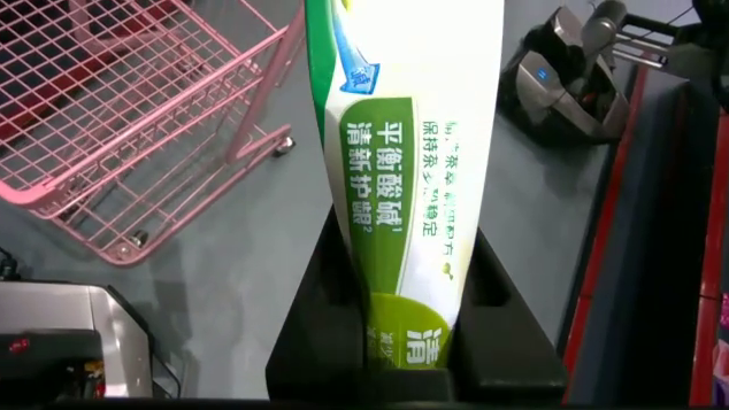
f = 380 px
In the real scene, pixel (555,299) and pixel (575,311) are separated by 0.10 m, point to point.
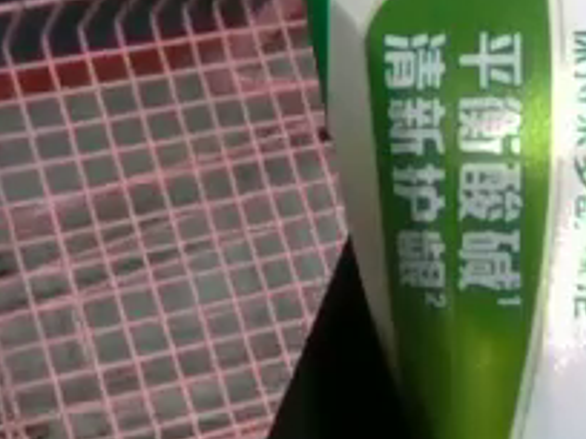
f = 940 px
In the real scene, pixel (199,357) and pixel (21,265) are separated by 0.25 m, point to point.
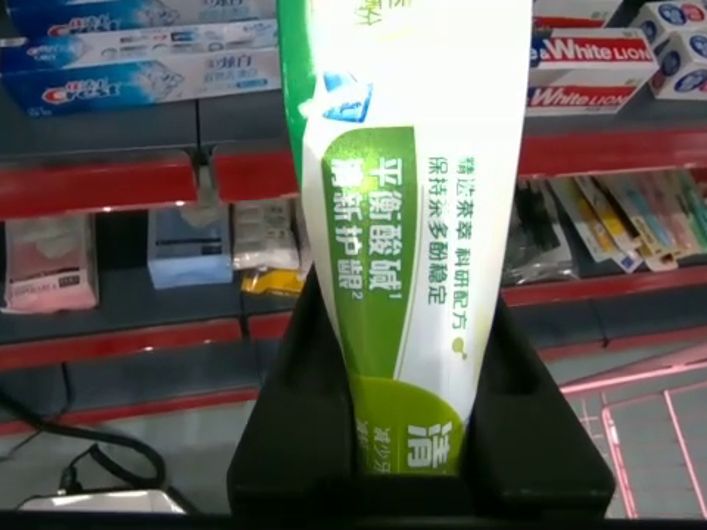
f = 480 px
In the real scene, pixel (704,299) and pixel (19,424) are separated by 1.65 m, point to point.
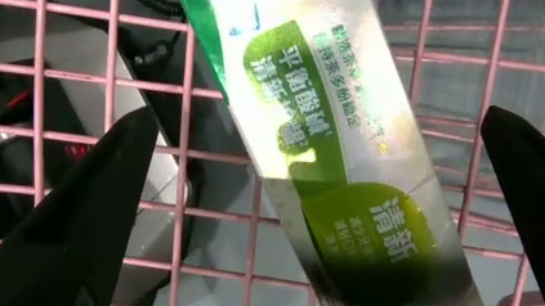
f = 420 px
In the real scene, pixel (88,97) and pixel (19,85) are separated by 0.12 m, point to point.
